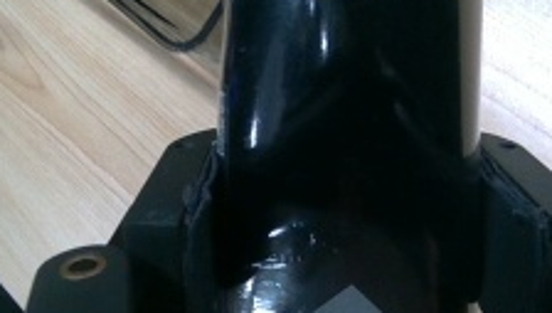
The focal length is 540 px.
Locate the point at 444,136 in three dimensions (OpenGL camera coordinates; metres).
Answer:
(0.025, 0.003, -0.078)

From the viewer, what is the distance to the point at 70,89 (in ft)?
0.941

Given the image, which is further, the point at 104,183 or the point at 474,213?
the point at 104,183

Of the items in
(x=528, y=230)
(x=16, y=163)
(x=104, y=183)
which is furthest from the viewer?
(x=16, y=163)

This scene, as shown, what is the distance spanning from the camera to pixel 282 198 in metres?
0.080

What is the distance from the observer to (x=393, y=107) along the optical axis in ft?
0.250

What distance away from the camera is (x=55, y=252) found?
28.5 cm

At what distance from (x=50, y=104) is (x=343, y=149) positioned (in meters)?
0.252

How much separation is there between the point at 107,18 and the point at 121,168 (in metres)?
0.079

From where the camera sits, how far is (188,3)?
0.261 m

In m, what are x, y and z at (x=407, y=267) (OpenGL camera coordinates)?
(0.019, -0.016, -0.078)

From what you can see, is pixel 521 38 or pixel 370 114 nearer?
pixel 370 114

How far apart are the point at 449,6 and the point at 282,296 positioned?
0.049 meters

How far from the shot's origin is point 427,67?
76 millimetres

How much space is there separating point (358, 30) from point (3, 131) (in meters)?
0.281

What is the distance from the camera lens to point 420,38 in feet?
0.247

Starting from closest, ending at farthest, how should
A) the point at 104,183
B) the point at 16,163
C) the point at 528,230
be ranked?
1. the point at 528,230
2. the point at 104,183
3. the point at 16,163

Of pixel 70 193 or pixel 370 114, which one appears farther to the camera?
pixel 70 193

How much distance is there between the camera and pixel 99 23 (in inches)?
11.09

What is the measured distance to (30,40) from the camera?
0.300 meters

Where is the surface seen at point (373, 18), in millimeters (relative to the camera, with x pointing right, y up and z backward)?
(14, 19, -75)

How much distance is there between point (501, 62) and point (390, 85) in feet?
0.492

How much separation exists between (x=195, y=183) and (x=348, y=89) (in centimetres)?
2.7
